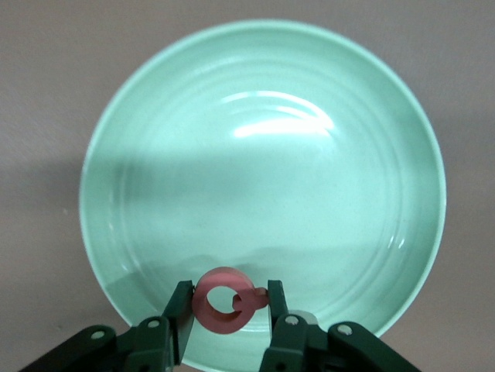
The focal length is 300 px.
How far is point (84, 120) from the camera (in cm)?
17.6
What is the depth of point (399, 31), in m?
0.172
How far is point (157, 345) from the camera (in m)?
0.100
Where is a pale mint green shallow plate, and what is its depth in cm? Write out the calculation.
Location: (265, 150)
Opposite edges: (84, 166), (444, 182)
Size in pixels = sqrt((444 - 84)^2 + (182 - 166)^2) = 360 px
Physical size: about 19.1 cm
Distance = focal length * physical size / size in pixels = 300 * 19.1 / 360 = 15.9 cm
